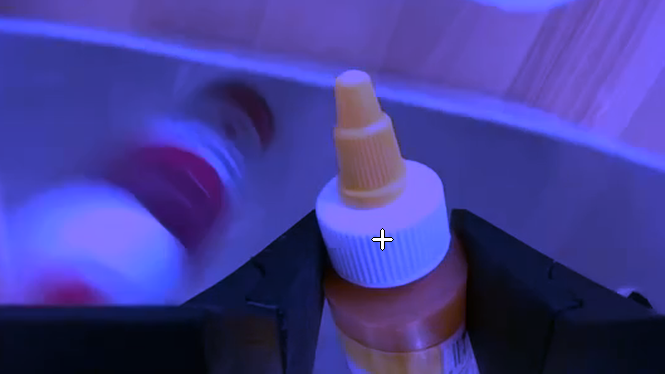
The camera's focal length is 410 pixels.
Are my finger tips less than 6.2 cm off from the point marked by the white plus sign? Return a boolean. true
